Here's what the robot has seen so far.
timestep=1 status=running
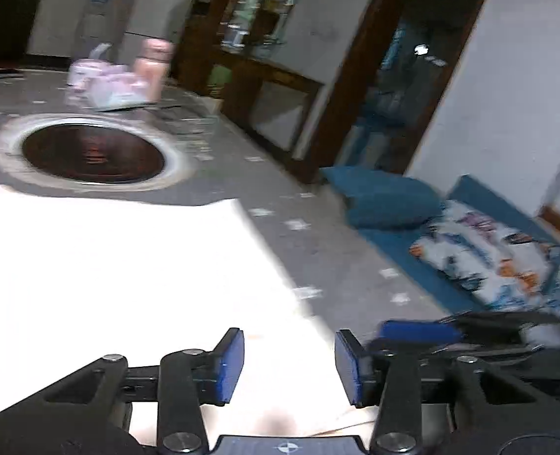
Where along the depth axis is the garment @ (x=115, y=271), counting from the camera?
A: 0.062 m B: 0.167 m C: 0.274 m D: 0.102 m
C: 0.274 m

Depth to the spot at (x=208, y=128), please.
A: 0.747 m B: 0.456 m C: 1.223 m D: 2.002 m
A: 0.747 m

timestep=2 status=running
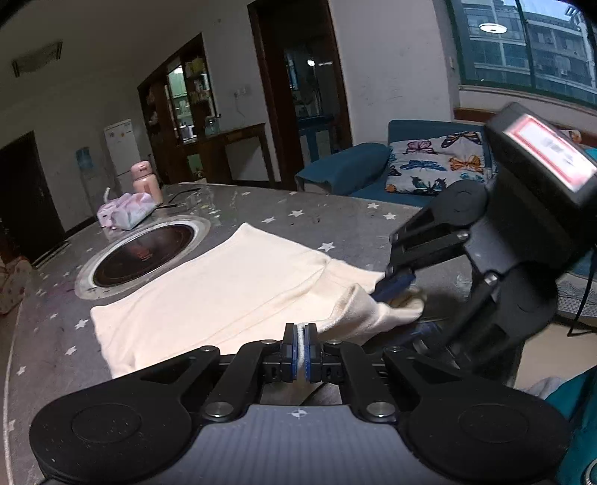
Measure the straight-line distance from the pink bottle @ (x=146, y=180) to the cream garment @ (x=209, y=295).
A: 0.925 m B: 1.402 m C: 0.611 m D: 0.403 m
C: 0.611 m

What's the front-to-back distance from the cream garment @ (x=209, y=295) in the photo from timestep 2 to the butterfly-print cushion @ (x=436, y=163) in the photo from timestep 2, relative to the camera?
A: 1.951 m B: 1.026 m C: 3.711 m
B: 1.026 m

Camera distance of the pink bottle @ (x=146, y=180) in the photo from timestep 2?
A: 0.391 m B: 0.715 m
B: 0.715 m

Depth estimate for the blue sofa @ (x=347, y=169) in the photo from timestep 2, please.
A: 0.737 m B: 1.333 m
B: 1.333 m

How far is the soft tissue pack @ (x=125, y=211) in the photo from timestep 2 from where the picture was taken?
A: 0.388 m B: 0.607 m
B: 0.607 m

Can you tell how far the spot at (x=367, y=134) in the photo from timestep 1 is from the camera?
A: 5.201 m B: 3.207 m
B: 3.207 m

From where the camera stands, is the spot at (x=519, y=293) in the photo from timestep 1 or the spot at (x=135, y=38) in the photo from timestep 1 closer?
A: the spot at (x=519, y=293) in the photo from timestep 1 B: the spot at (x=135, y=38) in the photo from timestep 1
A: the spot at (x=519, y=293) in the photo from timestep 1

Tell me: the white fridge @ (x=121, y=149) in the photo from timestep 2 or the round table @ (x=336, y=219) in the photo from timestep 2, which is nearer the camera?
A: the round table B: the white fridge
A: the round table

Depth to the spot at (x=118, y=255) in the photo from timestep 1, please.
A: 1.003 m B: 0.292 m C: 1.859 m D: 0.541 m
B: 0.292 m

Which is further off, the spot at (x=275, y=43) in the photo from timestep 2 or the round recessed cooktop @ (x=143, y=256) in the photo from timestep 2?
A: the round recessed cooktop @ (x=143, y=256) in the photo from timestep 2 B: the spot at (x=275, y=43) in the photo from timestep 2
B: the spot at (x=275, y=43) in the photo from timestep 2

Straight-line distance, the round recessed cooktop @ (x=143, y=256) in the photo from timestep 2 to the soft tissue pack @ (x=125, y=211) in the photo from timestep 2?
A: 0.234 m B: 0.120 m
A: 0.234 m

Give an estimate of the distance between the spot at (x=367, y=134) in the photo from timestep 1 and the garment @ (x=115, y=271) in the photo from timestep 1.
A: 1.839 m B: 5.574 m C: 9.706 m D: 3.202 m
D: 3.202 m

